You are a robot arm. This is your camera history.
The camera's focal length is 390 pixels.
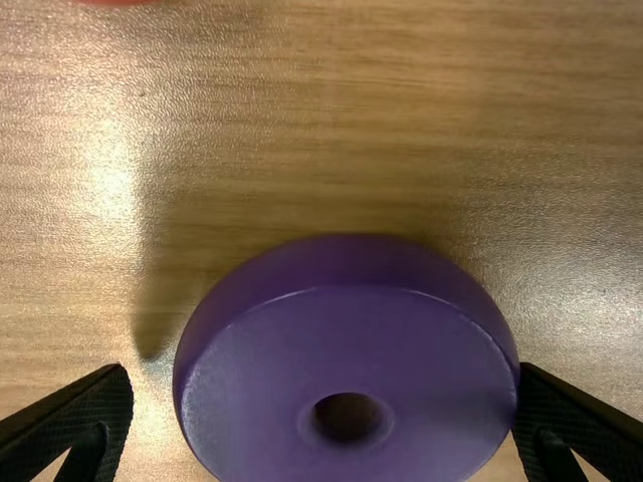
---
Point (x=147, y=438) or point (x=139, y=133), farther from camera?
Point (x=147, y=438)
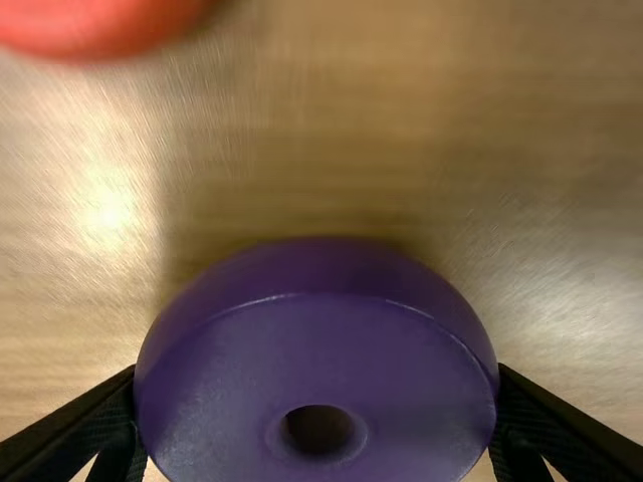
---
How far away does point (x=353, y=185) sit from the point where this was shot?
3.2 inches
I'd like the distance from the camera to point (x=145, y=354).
3.1 inches
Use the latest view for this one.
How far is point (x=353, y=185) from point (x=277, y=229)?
0.7 inches
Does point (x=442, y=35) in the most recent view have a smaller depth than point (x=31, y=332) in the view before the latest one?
Yes
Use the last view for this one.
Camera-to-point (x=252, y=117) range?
2.9 inches
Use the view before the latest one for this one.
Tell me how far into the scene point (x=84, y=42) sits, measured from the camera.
2.7 inches
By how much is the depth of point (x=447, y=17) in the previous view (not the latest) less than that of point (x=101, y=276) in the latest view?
0.9 inches
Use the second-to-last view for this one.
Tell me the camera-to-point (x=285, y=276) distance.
2.9 inches
